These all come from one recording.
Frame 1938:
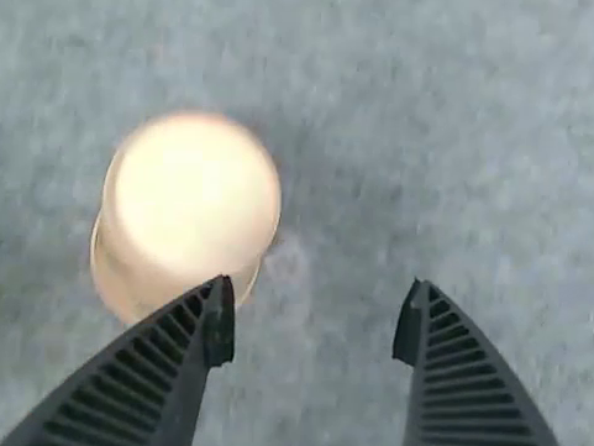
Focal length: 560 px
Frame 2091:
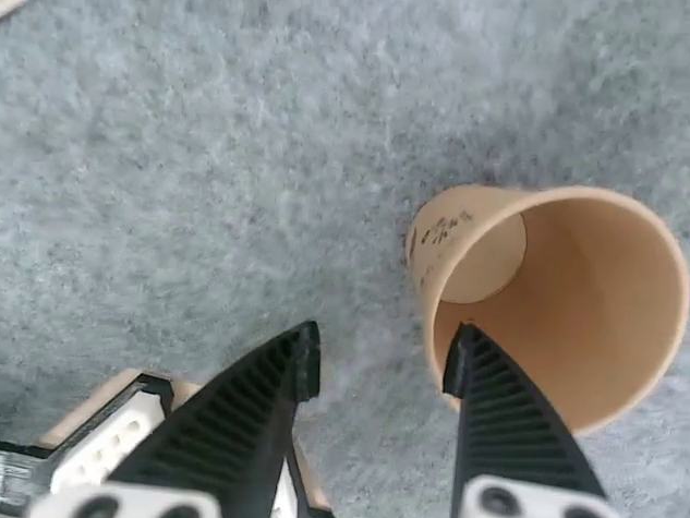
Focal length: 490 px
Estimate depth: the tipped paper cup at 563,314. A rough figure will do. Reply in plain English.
176 mm.
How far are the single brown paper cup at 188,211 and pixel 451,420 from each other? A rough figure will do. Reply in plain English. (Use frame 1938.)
Straight line: 107 mm.
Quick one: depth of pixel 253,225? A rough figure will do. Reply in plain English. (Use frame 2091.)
Looks like 208 mm.
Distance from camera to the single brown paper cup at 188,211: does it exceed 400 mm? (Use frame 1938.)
no
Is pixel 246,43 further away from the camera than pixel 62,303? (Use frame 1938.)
yes
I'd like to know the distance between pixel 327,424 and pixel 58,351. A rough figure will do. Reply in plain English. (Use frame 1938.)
Looks like 119 mm.
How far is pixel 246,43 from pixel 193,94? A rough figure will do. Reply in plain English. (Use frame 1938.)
41 mm
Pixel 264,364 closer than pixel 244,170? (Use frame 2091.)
yes
